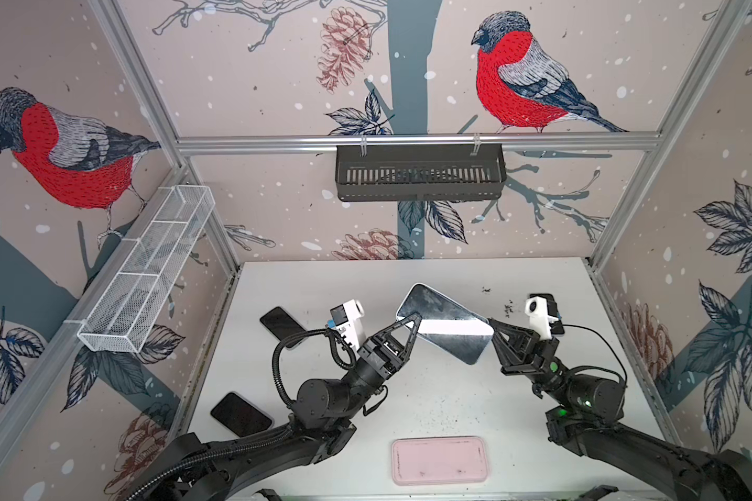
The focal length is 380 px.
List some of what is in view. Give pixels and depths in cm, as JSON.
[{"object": "black phone", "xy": [228, 407], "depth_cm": 93.2}, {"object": "black phone", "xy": [278, 321], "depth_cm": 107.2}, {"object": "pink phone case", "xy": [428, 459], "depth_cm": 81.8}]
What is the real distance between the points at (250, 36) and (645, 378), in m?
1.276
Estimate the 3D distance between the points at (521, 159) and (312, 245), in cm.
68.2
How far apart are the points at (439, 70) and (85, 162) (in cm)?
75.5
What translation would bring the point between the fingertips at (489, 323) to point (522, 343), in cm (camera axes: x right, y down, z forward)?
5.5, 3.3, 0.1
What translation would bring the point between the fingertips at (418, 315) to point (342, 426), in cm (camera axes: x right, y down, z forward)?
-12.2, 17.8, 0.0
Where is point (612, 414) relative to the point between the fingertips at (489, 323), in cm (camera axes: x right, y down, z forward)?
17.0, 13.3, -6.0
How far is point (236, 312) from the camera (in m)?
1.138
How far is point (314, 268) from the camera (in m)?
1.275
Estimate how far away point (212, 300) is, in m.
1.193
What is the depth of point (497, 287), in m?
1.192
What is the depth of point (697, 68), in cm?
82.8
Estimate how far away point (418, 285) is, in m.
0.609
